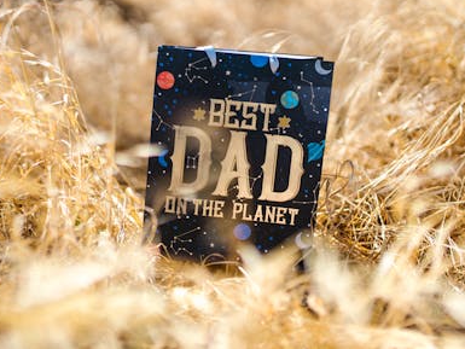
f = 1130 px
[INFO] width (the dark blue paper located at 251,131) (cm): 18
